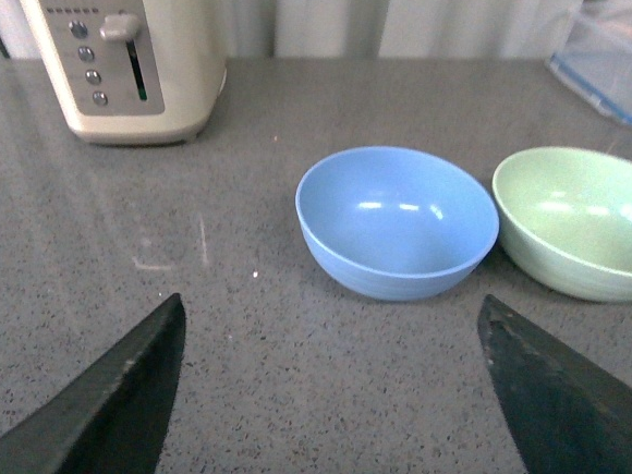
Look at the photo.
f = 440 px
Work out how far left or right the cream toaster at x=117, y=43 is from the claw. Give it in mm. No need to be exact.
Left 151 millimetres.

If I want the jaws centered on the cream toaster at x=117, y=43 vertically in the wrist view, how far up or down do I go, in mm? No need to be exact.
Up 15 millimetres.

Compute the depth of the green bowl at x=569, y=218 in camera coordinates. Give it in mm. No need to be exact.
Approx. 339 millimetres.

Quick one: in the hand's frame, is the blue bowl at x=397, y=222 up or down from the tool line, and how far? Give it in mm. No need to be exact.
Down 101 millimetres.

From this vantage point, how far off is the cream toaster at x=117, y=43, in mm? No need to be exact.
Approx. 367 millimetres.

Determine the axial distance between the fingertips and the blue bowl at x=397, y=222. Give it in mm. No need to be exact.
Approx. 212 millimetres.

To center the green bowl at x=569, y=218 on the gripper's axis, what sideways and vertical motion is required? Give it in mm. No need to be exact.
Right 215 millimetres; down 100 millimetres.

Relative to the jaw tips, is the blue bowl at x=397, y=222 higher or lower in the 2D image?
Higher.

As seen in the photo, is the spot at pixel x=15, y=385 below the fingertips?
Yes.

